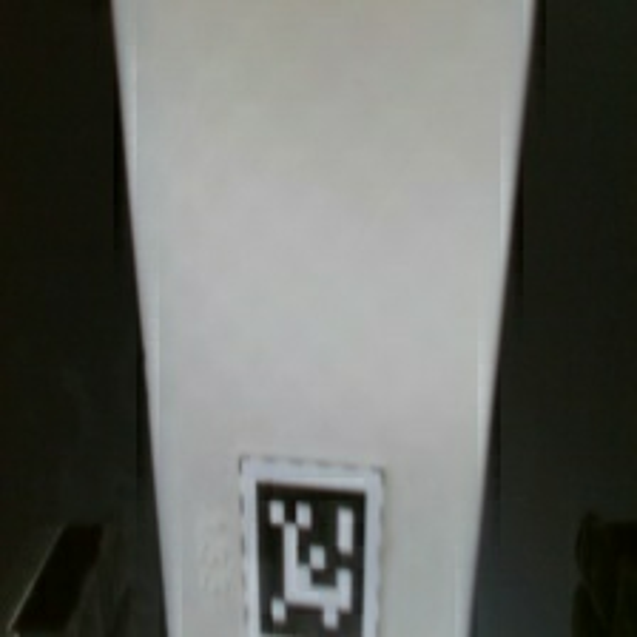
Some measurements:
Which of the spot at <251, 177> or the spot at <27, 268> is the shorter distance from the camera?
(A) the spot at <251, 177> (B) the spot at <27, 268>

A

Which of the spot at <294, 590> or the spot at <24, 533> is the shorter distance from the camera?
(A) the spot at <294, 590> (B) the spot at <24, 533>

A

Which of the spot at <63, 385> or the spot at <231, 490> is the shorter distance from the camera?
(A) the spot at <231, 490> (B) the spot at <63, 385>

A

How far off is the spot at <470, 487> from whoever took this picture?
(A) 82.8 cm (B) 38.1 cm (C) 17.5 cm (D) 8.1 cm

D

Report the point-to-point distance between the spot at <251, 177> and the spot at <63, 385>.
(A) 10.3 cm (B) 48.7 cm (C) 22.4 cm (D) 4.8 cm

C

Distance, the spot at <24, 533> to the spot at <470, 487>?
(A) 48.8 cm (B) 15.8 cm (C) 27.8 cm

C

